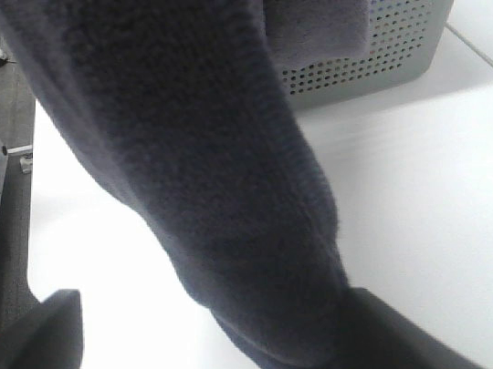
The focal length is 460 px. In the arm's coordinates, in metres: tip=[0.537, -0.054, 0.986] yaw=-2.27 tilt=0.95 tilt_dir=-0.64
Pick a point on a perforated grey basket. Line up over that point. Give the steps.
Perforated grey basket: pixel (373, 56)
Spot straight below the gripper: below the picture
Offset right in the picture ≈ 0.167 m
Offset up in the picture ≈ 0.359 m
Picture right, in the arm's axes = (cos(yaw), sin(yaw)) = (cos(-2.27), sin(-2.27)) = (-0.644, -0.765)
Picture up, in the arm's axes = (-sin(yaw), cos(yaw)) = (0.765, -0.644)
Move = offset right × picture right + offset up × picture up = 0.167 × (-0.644, -0.765) + 0.359 × (0.765, -0.644) = (0.167, -0.359) m
Goal = tip + move = (0.537, -0.054) + (0.167, -0.359) = (0.704, -0.413) m
Length of the move = √(0.167² + (-0.359)²) = 0.396 m
Lined up before the move (within 0.02 m)? 0.396 ≥ 0.02, so no
